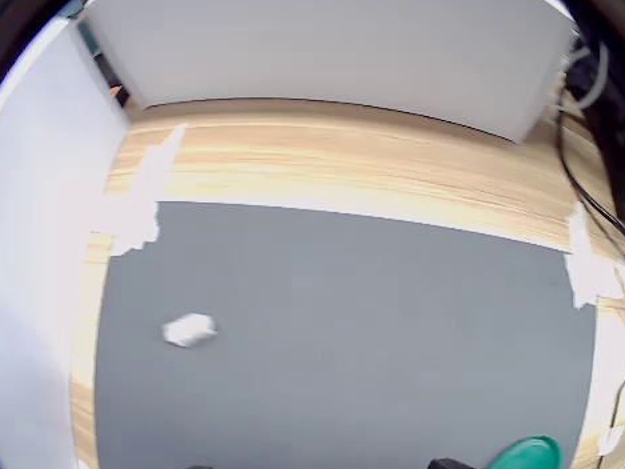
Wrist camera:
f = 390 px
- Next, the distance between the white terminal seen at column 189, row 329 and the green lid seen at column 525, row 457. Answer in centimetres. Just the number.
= 24.6
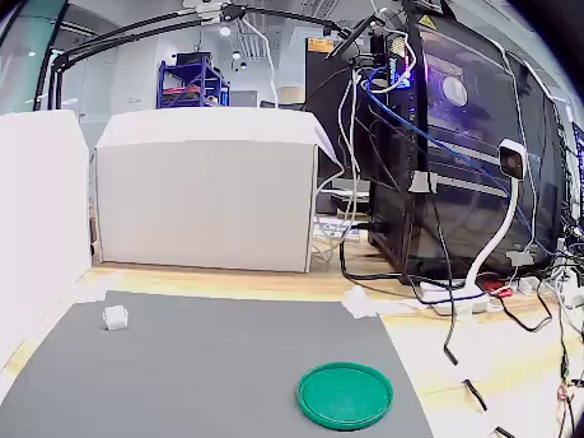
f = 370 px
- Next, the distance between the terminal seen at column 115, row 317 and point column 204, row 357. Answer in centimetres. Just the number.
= 11.4
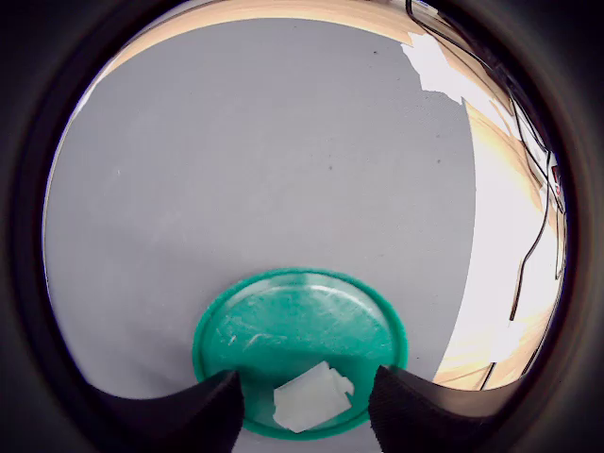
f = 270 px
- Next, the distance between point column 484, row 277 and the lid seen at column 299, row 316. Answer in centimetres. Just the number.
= 9.2
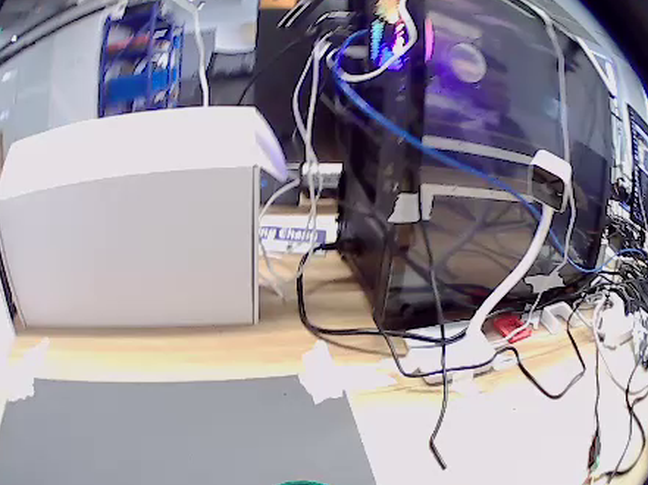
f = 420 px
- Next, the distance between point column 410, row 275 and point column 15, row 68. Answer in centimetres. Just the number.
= 391.7
